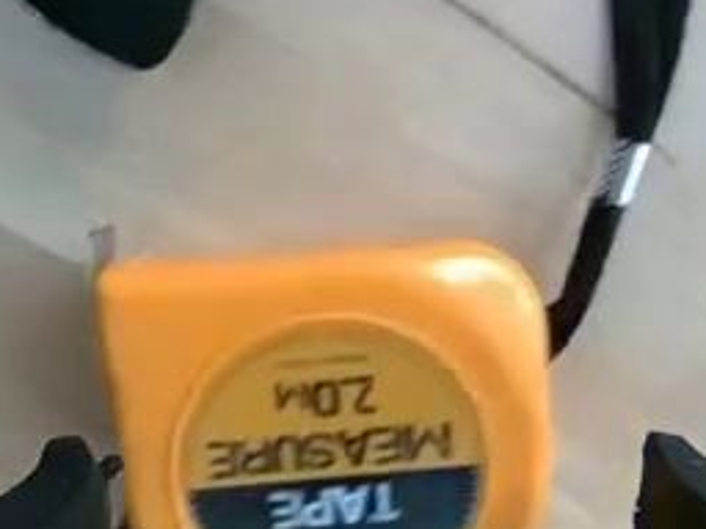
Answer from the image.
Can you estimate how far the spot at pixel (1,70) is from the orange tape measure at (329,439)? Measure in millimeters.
69 mm
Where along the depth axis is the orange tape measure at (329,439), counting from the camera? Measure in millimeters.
124 mm
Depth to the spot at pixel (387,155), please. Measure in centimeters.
12.9 cm
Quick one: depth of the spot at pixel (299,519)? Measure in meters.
0.125 m
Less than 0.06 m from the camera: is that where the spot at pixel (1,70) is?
No
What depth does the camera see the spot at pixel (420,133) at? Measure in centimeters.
12.9 cm
